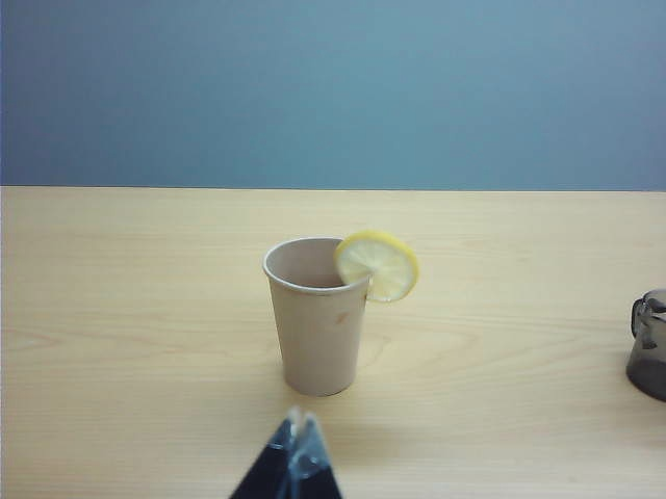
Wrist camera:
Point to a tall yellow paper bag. I don't see the tall yellow paper bag anywhere in the frame.
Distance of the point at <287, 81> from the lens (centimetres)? 66.0 cm
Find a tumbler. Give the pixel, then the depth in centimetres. <317, 318>, 29.2 cm
